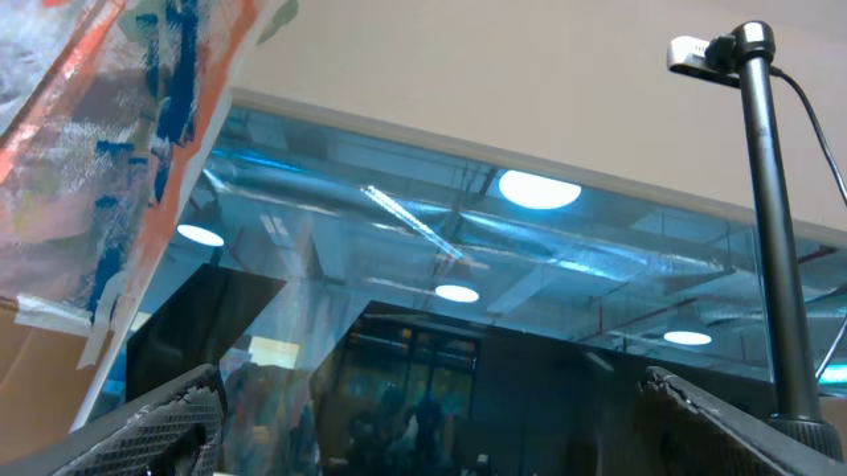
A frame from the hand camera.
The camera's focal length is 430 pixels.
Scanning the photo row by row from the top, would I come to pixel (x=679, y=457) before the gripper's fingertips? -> No.
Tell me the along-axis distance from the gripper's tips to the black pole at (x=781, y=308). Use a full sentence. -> The forward distance from the fingertips along the tool axis to the black pole at (x=781, y=308) is 159 mm.
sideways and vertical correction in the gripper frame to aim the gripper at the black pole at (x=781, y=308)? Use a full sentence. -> To center the black pole at (x=781, y=308) on the tool axis, the gripper moves 233 mm right and 91 mm down.
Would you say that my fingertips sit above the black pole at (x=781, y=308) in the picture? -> No.
